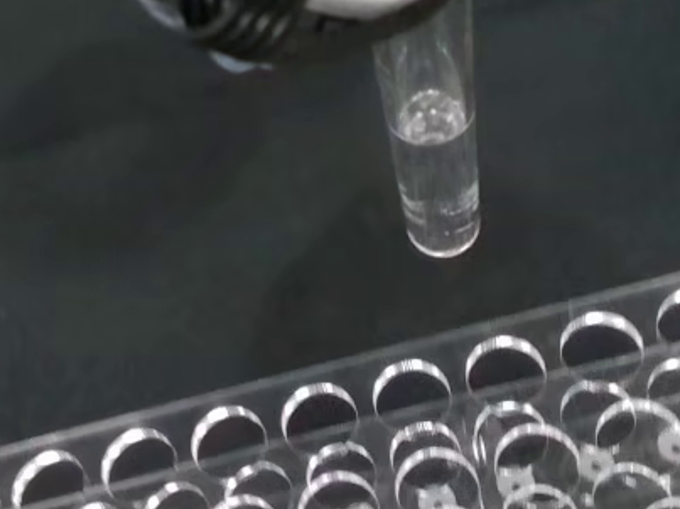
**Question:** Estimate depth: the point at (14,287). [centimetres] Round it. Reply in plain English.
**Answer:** The point at (14,287) sits 39 centimetres from the camera.

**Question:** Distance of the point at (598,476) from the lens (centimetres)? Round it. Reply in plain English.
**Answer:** From where the picture was taken, the point at (598,476) is about 30 centimetres away.

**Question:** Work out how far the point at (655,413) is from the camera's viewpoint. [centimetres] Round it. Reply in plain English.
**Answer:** From the viewpoint of this photo, the point at (655,413) is 31 centimetres away.

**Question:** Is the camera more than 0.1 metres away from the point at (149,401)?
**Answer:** Yep

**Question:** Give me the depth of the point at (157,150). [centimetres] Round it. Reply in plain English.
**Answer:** The point at (157,150) appears at a camera distance of 42 centimetres.

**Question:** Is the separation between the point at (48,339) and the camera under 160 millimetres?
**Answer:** Nope

